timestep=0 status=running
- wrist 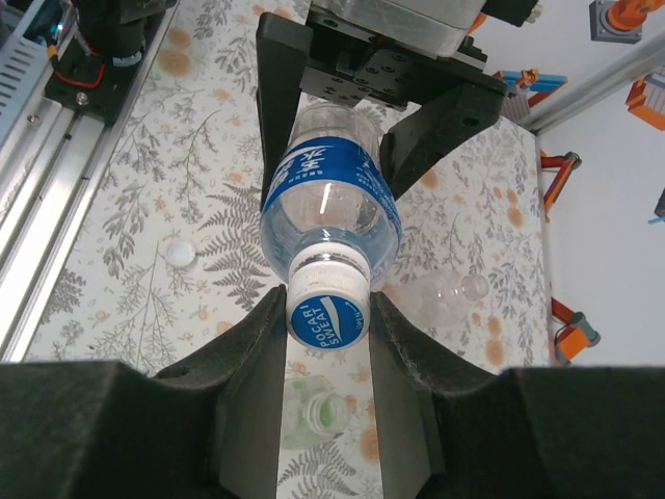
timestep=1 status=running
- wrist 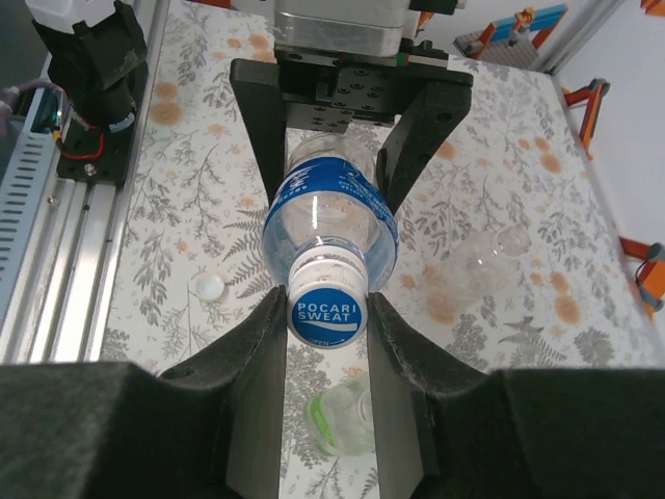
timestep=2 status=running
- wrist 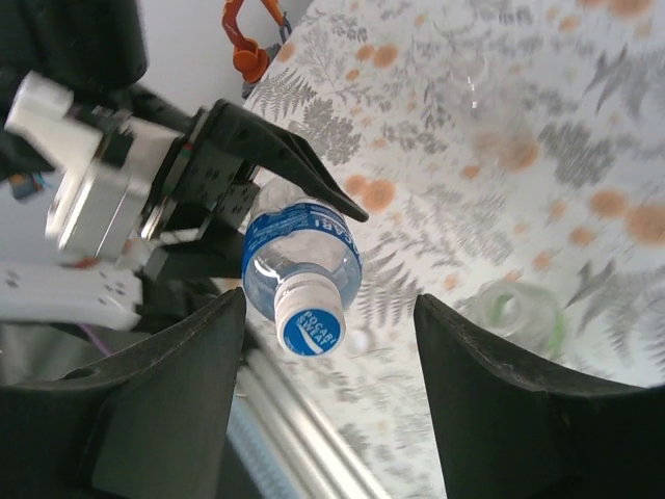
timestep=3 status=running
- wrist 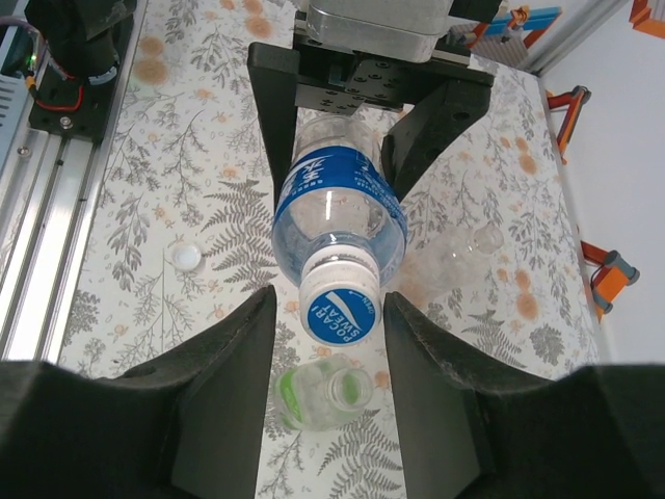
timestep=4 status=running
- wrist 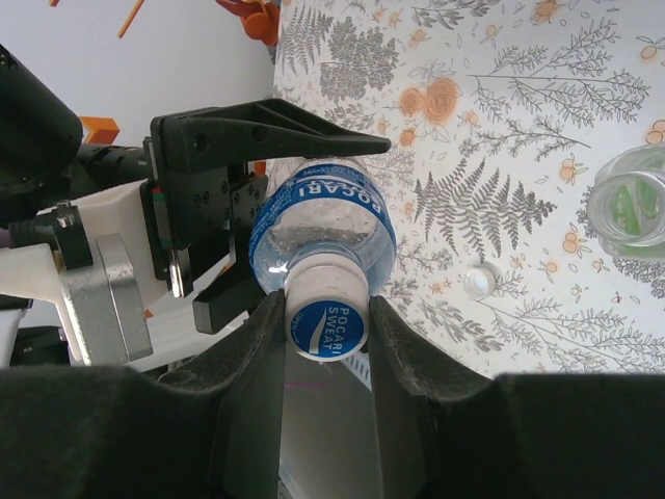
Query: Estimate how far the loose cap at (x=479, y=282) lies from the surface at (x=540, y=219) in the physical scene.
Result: ~86mm
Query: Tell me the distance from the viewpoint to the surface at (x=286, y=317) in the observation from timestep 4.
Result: ~114mm
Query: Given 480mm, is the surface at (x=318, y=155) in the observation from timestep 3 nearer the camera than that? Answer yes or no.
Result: Yes
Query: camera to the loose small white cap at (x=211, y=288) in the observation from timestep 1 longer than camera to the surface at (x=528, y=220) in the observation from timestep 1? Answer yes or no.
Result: No
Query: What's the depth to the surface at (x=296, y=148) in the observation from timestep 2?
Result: ~273mm
